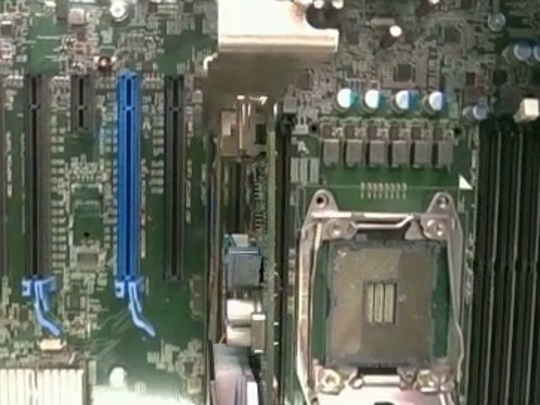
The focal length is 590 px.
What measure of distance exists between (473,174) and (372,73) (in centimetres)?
6.6

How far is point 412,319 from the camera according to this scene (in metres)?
0.276

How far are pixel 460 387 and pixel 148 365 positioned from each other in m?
0.147

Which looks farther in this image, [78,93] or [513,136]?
[513,136]

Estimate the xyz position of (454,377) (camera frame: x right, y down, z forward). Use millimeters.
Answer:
(86, 82, 277)

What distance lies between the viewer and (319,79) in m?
0.273

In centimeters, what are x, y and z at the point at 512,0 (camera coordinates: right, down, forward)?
(10.9, -9.0, 28.6)

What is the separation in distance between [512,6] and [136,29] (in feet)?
0.559

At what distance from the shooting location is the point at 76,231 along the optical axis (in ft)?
0.844

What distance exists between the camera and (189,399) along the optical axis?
0.866 feet

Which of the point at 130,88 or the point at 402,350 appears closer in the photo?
the point at 130,88

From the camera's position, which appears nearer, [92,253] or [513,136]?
[92,253]

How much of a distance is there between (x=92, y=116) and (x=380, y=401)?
0.181m

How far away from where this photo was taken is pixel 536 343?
0.927 feet

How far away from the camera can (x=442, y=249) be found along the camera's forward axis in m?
0.278

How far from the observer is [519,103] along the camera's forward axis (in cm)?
26.9

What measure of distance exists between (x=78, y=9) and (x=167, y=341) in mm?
154

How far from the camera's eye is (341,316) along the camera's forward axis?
27.1 cm

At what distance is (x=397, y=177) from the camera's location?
277mm

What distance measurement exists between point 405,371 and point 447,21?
0.528ft

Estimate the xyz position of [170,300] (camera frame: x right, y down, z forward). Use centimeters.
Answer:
(-4.5, 4.4, 26.3)
